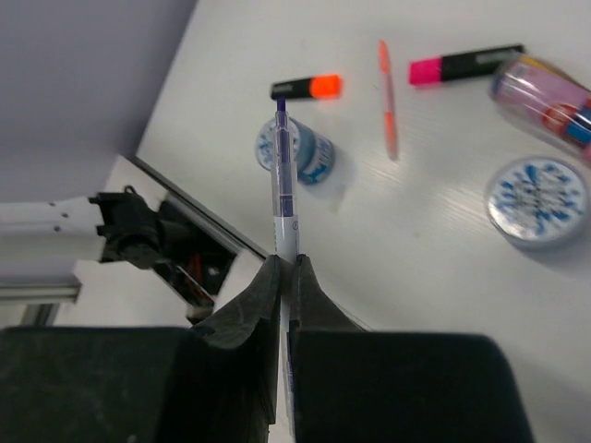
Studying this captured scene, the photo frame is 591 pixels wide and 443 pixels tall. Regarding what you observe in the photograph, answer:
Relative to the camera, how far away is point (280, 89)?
1.597ft

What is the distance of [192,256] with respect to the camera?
53.7 centimetres

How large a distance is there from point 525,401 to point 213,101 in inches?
21.87

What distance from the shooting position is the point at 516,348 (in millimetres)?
304

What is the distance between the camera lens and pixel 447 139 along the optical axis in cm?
36.4

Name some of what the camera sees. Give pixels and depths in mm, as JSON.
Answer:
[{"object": "thin white-and-purple plastic pen", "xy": [282, 166], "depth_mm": 136}, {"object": "worktop", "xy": [434, 305], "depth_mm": 348}]

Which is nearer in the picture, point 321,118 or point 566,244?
point 566,244

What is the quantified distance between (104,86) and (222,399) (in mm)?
739

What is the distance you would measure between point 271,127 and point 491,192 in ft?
0.783

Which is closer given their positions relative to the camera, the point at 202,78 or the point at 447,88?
the point at 447,88

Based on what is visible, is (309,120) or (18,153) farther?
(18,153)

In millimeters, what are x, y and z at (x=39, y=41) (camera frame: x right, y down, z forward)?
(-411, -276, 557)

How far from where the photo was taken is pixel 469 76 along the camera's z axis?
0.352 metres

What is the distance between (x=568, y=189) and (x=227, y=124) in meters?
0.450

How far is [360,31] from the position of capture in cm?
44.3

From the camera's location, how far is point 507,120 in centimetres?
33.5

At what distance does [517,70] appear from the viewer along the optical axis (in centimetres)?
29.4

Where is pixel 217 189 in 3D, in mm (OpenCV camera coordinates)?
(-130, -44, 548)
